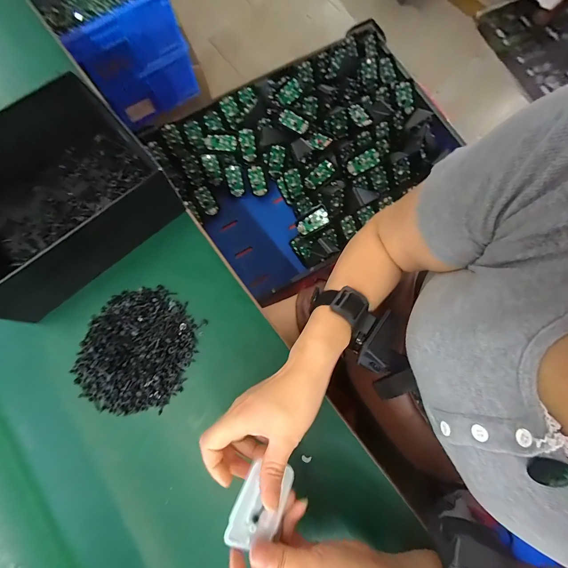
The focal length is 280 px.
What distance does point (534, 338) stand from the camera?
168 mm

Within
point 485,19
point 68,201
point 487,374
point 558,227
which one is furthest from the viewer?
point 485,19

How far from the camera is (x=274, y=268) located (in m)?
0.604

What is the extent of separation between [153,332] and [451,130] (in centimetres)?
66.0

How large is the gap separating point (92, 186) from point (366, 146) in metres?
0.515

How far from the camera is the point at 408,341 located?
280 millimetres

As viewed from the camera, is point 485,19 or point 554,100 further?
point 485,19

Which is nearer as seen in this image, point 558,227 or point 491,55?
point 558,227

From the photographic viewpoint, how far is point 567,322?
0.151 metres

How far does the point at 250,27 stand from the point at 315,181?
4.624ft

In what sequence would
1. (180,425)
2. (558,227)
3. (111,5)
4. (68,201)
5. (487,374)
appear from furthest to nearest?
(111,5) > (180,425) > (68,201) > (487,374) > (558,227)

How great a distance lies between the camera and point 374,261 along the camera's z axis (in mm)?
316

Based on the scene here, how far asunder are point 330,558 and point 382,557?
2.07 inches

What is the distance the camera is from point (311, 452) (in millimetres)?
308

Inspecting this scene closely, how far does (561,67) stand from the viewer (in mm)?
1109

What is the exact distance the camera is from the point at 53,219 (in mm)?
361

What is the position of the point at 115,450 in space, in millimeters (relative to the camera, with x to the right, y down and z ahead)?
(-207, 205, 349)

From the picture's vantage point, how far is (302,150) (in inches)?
22.47

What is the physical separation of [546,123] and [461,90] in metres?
1.408

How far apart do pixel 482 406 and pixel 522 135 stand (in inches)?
7.16

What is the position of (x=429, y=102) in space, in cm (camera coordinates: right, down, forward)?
(30.1, -37.6, 58.7)

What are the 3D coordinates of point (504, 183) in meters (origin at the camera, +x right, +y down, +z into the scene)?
(0.130, -0.059, 0.167)

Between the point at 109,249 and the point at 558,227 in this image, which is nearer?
the point at 558,227
